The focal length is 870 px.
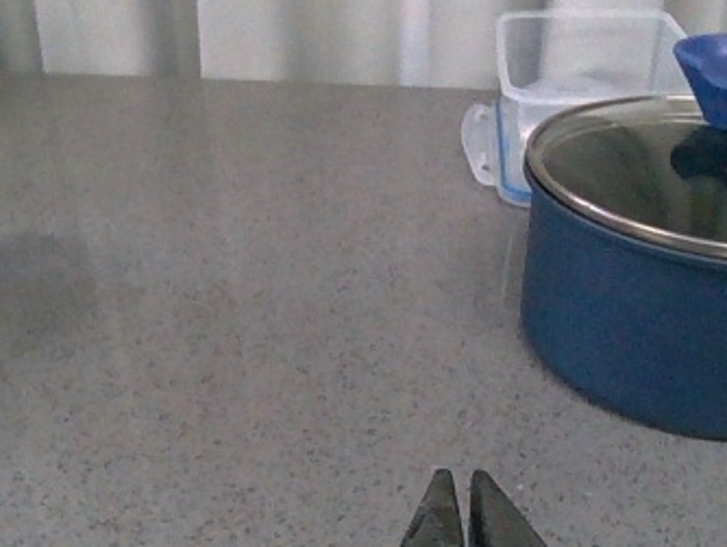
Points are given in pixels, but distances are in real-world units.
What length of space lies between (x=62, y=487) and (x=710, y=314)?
25.0cm

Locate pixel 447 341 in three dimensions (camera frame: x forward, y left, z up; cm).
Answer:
(41.4, -4.0, -3.2)

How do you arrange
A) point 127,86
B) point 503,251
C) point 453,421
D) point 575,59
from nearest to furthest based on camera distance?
point 453,421, point 503,251, point 575,59, point 127,86

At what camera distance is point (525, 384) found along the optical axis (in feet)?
1.252

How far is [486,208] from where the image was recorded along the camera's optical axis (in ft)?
1.791

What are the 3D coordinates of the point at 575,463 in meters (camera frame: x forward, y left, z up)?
(0.337, -0.083, -0.074)

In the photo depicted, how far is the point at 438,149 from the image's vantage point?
2.093 feet

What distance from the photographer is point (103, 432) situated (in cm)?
35.3

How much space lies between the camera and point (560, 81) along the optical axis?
718 millimetres

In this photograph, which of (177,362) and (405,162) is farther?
(405,162)

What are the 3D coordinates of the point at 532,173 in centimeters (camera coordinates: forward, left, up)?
(36.6, -7.1, 4.2)

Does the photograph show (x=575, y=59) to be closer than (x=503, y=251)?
No

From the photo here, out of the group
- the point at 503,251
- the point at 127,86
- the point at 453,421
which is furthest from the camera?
the point at 127,86

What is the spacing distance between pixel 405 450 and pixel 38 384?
16.6 centimetres

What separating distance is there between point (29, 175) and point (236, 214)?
0.164 metres

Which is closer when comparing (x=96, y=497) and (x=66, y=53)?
(x=96, y=497)

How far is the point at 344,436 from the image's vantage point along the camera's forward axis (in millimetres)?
350

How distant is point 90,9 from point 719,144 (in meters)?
0.589

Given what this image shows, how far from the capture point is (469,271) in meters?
0.474

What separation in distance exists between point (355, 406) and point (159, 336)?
0.108 meters

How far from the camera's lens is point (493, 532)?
0.086 metres

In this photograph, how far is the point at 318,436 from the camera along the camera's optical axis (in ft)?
1.149

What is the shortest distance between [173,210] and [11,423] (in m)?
0.212
